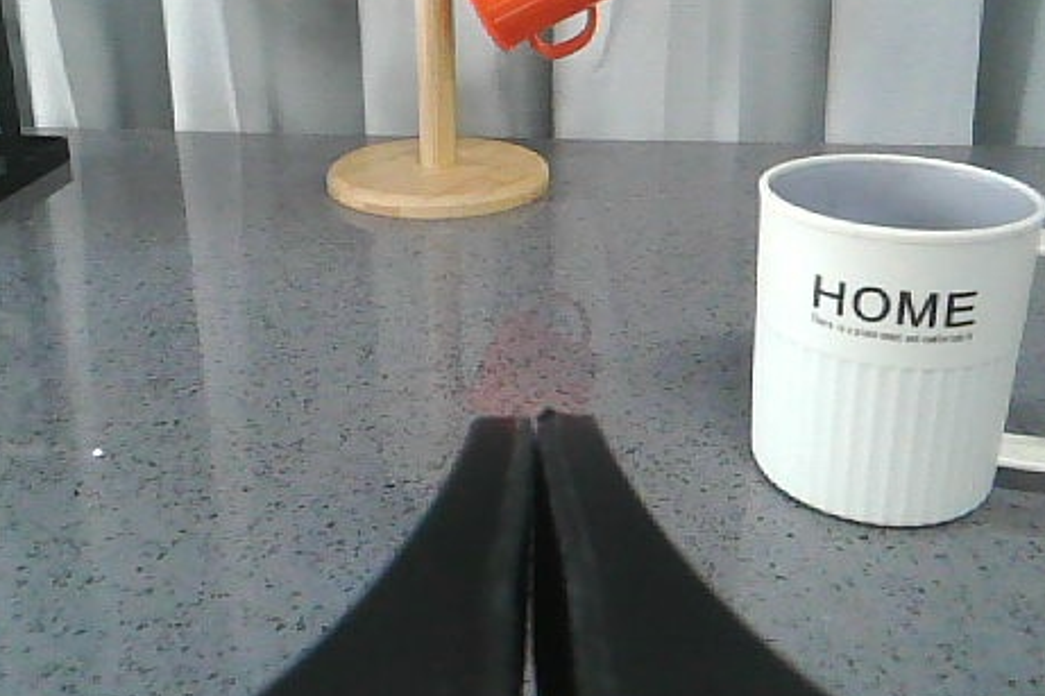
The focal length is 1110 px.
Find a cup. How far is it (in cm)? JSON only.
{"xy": [896, 259], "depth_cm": 30.8}
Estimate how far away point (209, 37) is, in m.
0.77
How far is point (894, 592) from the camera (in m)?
0.31
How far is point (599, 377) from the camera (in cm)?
43.5
